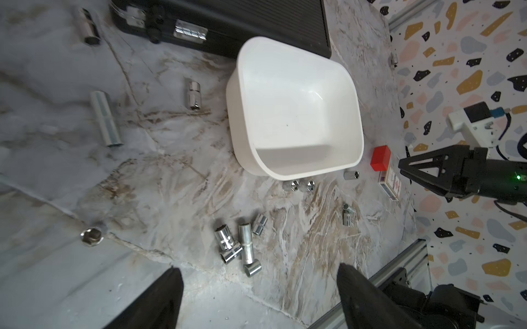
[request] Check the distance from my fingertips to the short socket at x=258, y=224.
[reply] 16.1 cm.
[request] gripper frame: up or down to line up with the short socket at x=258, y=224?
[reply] Down.
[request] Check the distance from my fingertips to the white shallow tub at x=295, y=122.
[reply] 27.6 cm.
